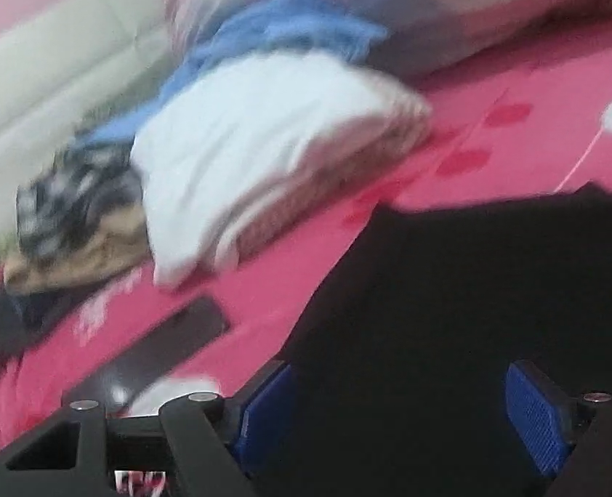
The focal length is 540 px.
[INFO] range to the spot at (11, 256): 557 mm
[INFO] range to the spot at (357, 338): 305 mm
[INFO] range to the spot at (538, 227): 308 mm
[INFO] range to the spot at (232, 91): 551 mm
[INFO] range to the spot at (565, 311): 243 mm
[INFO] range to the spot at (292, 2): 597 mm
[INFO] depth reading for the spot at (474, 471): 199 mm
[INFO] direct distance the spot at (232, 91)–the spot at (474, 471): 458 mm
